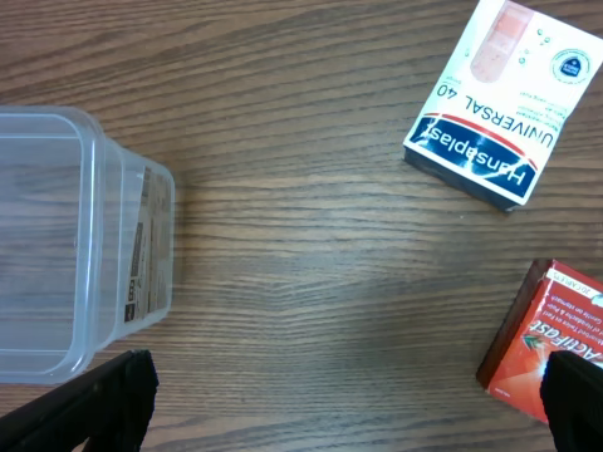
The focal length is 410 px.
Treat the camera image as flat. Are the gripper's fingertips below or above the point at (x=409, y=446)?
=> Above.
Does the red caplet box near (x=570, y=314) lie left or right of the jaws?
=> Right.
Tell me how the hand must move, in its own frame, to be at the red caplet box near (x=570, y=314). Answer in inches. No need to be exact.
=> 5 inches right, 3 inches down and 5 inches forward.
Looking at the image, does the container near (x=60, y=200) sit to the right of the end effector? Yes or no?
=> No.
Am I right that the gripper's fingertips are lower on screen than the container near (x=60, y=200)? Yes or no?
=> Yes.
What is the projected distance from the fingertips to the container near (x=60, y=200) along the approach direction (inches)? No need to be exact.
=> 8 inches.
